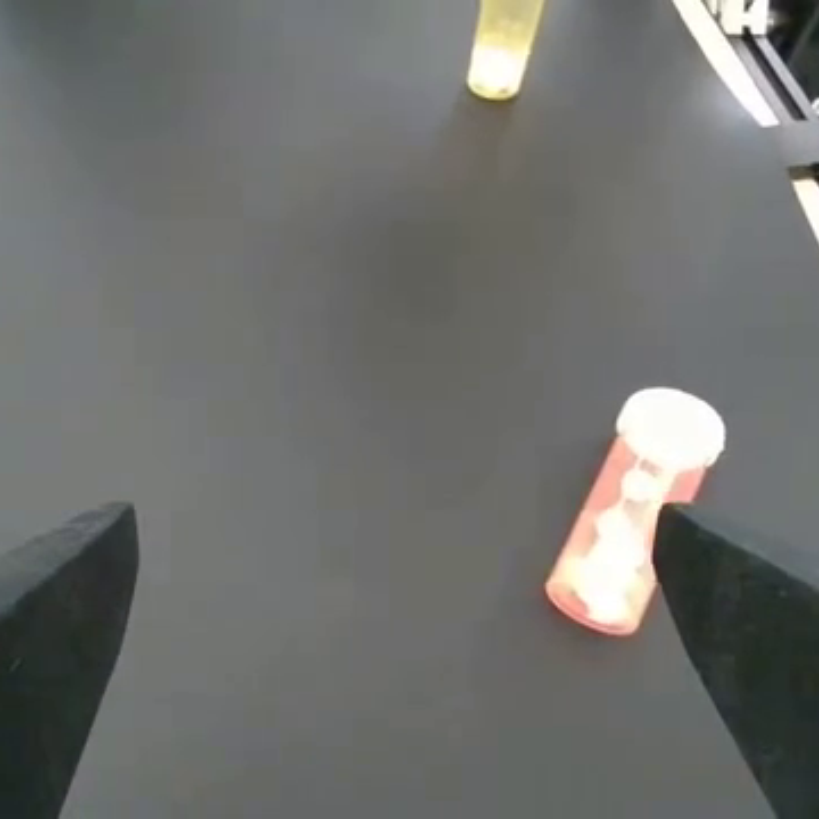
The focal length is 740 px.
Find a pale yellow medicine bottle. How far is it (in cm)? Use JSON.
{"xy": [510, 58], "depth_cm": 28.6}
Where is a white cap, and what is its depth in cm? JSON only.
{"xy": [672, 428], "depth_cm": 18.2}
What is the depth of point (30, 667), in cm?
7.4
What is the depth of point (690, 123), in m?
0.293
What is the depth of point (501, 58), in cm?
28.6
